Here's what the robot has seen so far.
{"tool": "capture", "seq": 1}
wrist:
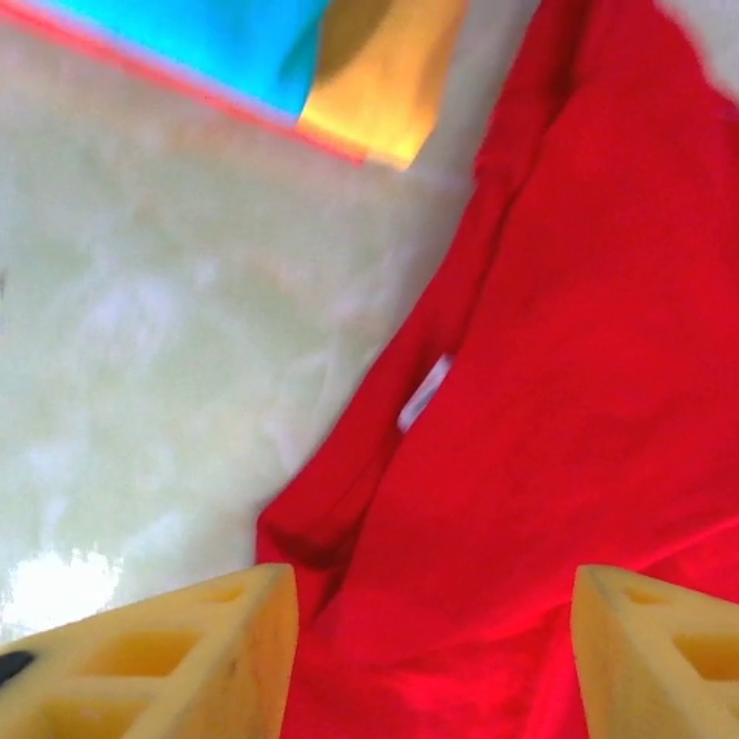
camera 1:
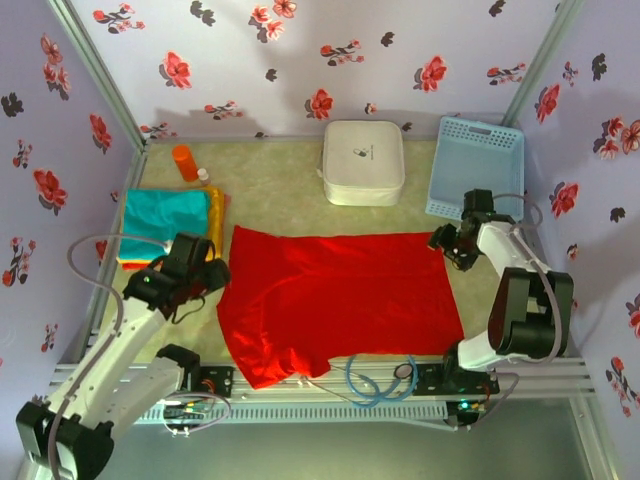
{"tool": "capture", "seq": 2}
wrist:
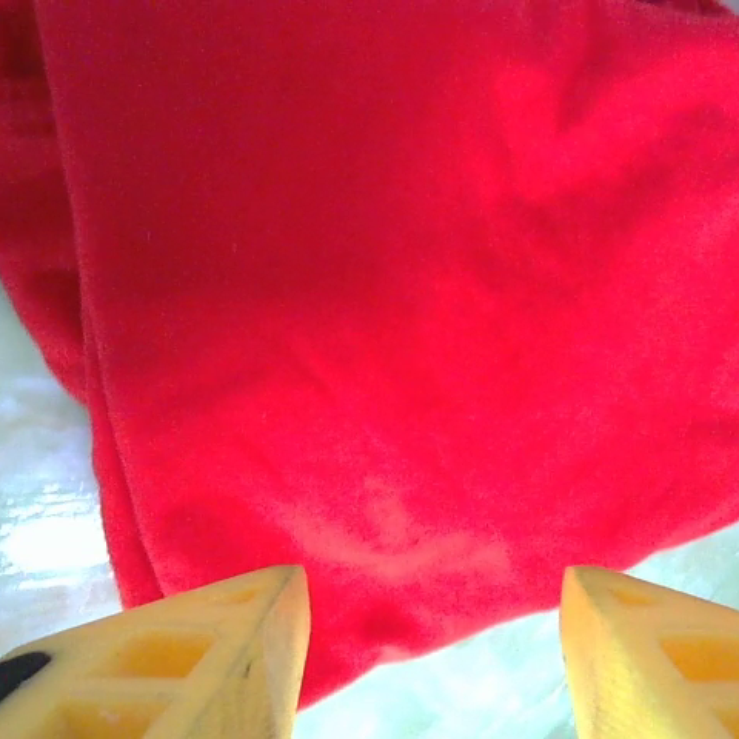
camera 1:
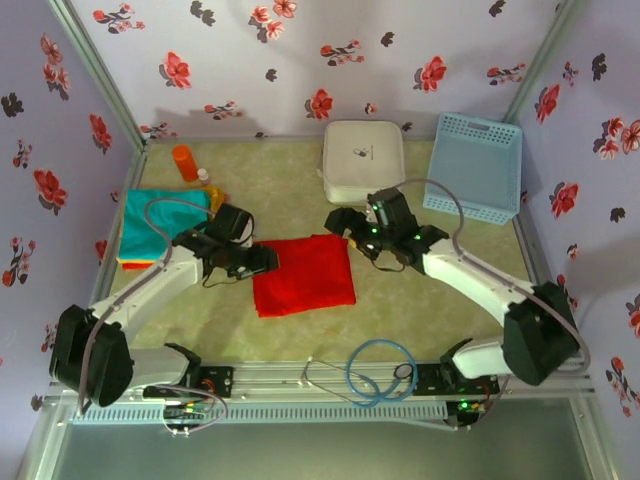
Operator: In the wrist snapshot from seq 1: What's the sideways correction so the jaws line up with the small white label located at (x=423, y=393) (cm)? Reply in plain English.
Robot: My estimate is 0.4 centimetres to the left.
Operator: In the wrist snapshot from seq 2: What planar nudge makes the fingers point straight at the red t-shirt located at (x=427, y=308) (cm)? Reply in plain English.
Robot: About 0.3 centimetres to the left and 0.4 centimetres up.
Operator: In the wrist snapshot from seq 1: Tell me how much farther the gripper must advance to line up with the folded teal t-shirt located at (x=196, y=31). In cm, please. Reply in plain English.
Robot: Around 8.9 centimetres forward.
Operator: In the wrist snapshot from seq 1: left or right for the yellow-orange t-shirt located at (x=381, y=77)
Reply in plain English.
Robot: Pretty sure it's left.
